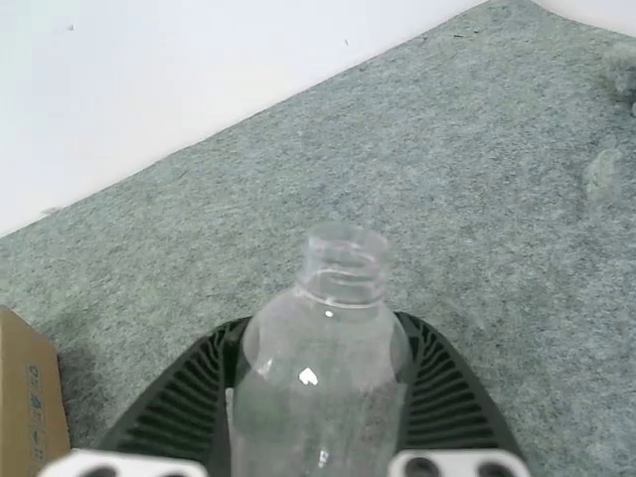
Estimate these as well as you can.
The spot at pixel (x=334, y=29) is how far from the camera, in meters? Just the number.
0.370
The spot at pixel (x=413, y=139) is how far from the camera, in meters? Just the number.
0.308
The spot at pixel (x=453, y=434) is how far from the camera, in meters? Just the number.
0.082
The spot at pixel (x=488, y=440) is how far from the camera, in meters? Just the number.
0.078
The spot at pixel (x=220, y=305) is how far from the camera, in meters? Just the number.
0.256
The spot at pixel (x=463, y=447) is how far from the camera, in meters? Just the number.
0.078
